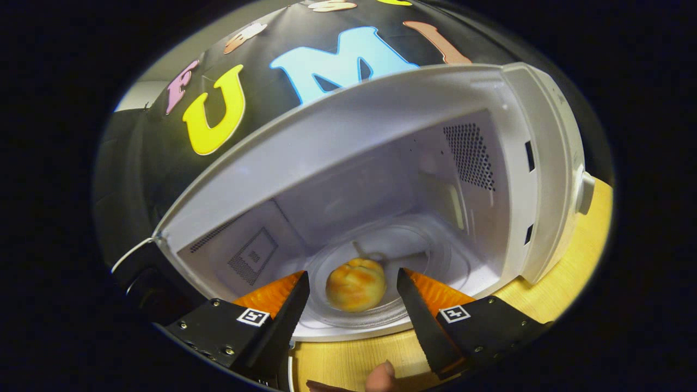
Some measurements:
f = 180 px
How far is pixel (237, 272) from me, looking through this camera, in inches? Its depth is about 6.5 inches.
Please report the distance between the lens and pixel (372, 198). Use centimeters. I'd estimate 33.3 centimeters.
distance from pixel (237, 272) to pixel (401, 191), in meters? Best guess: 0.307 meters.
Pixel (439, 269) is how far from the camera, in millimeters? Close to 182 millimeters.
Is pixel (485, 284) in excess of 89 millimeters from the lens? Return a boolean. True
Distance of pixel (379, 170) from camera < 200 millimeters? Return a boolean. False
